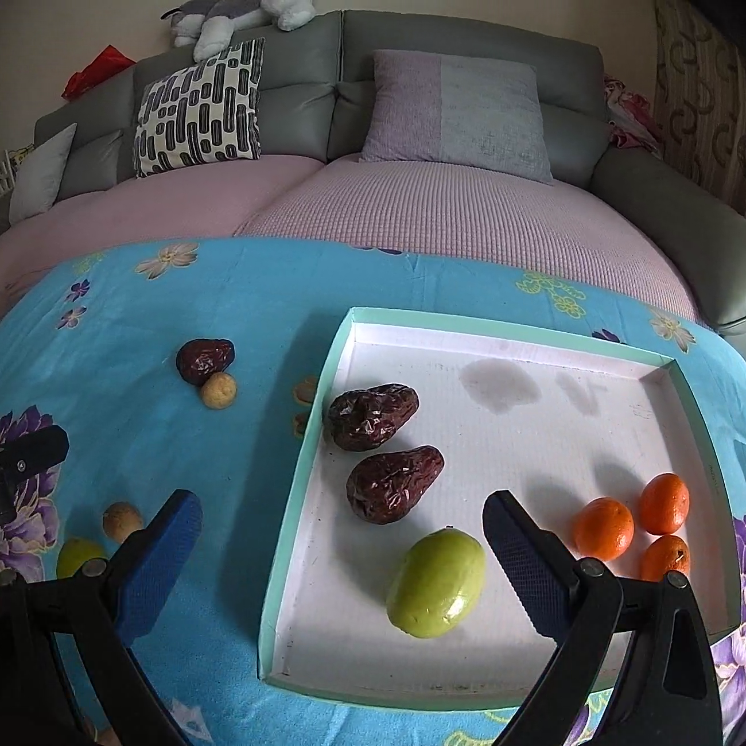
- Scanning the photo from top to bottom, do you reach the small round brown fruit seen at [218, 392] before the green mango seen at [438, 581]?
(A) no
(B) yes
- (B)
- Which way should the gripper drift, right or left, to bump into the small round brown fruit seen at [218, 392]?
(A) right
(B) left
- (B)
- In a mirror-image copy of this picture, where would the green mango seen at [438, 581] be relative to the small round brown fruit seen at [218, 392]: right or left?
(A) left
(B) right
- (A)
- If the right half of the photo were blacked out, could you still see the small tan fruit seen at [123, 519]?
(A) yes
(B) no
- (A)
